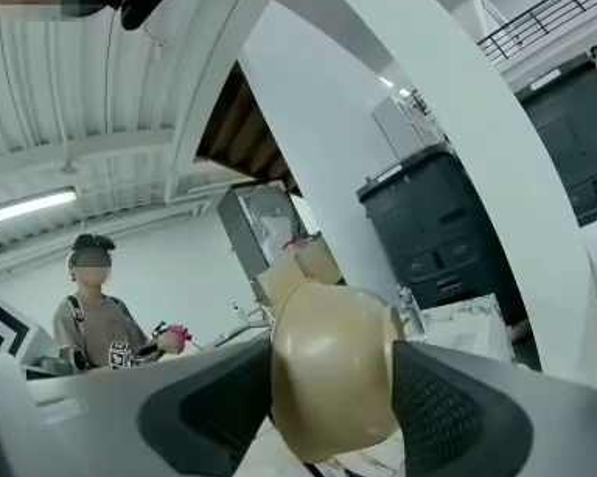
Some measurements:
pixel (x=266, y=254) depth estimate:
1967mm
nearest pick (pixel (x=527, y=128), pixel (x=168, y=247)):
pixel (x=527, y=128)
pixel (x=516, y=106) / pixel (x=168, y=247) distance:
3959mm
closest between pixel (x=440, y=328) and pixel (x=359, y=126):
pixel (x=440, y=328)
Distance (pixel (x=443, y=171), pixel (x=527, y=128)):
511mm
